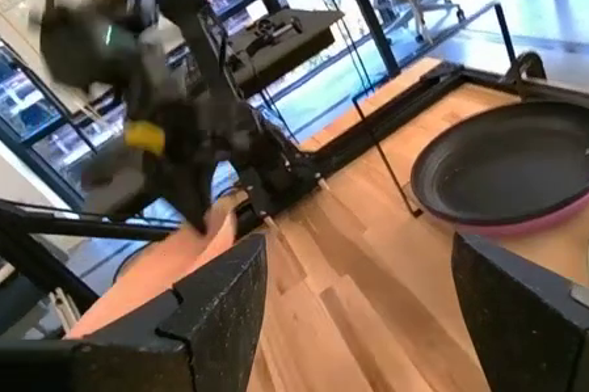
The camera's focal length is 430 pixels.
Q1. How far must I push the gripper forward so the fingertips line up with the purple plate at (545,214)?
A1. 22.6 cm

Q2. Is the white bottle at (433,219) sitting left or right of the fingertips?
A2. no white bottle in this image

